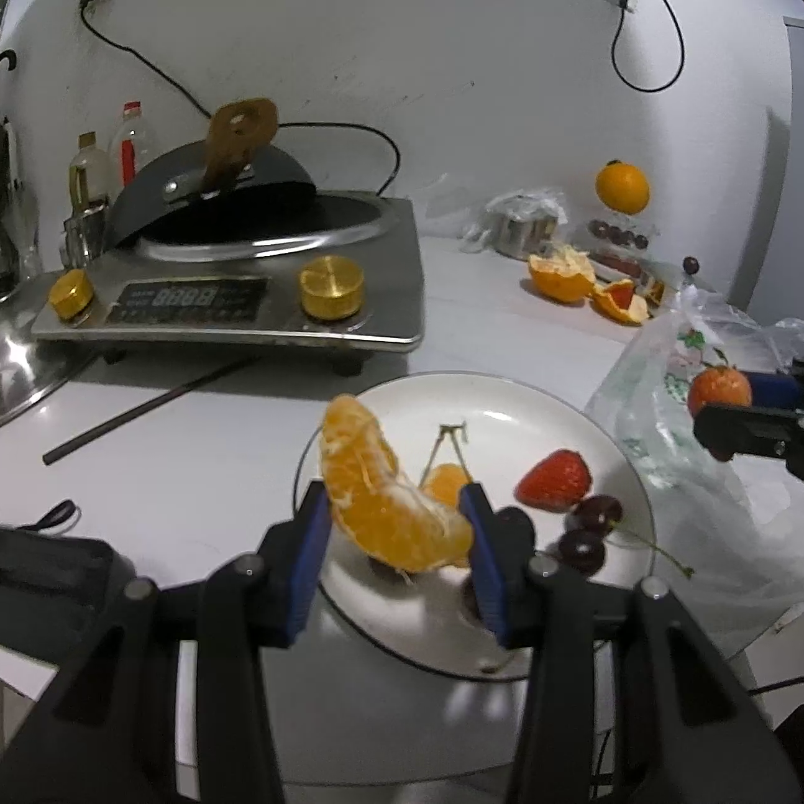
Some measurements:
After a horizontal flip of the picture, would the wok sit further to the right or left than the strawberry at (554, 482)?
right

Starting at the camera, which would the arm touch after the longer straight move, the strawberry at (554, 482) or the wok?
the wok

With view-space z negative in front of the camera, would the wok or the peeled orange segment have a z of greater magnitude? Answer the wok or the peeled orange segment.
the wok

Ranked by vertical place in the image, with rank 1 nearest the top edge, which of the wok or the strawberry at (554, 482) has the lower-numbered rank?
the wok

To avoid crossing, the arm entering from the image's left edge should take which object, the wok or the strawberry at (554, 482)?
the wok

